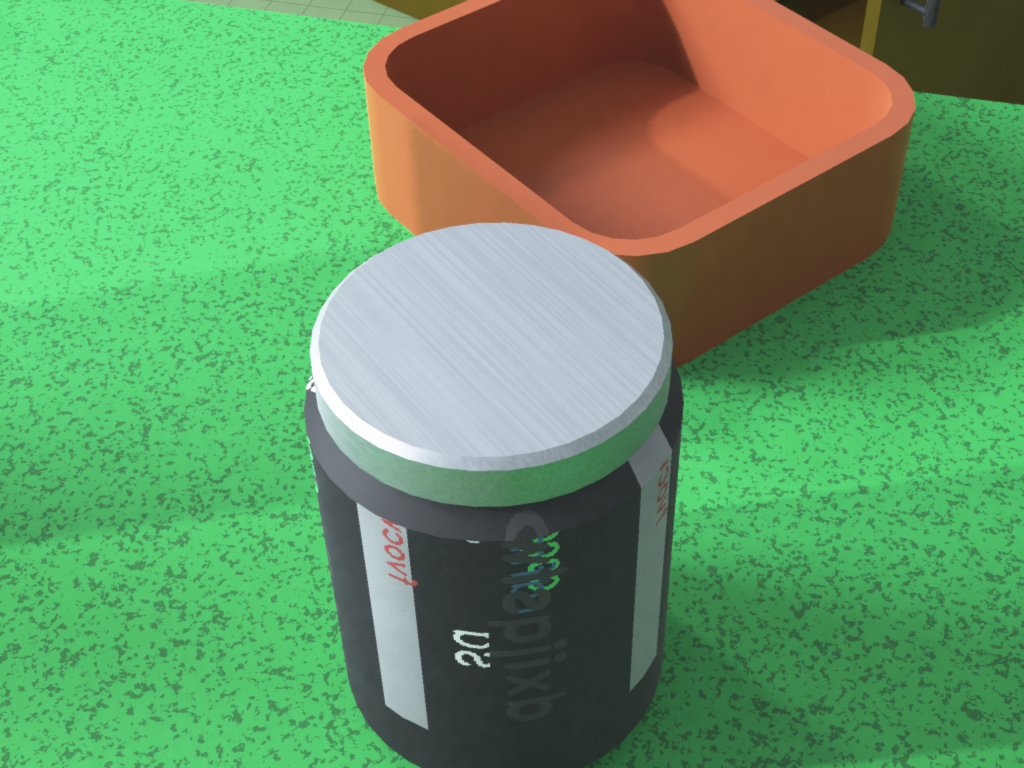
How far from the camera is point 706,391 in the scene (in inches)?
19.30

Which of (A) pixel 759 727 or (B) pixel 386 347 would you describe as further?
(A) pixel 759 727

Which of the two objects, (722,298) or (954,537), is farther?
(722,298)

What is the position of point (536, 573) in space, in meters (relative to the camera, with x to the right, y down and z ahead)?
(0.005, 0.041, 0.324)

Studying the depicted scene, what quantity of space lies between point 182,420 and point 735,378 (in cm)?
18.0

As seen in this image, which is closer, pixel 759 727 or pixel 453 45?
pixel 759 727

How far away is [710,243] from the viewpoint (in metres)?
0.469

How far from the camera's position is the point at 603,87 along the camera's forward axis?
611 mm

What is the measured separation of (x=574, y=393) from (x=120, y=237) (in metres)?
0.290

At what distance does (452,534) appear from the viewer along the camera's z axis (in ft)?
1.034

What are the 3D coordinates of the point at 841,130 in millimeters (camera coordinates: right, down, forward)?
(121, -93, 553)

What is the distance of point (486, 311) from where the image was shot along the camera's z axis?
0.336 metres

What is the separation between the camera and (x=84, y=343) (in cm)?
51.3

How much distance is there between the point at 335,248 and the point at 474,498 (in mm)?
254

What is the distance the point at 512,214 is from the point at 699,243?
2.43 inches

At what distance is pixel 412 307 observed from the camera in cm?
33.7

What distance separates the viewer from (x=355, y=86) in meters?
0.621

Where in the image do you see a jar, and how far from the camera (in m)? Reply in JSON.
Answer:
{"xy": [497, 493], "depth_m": 0.309}
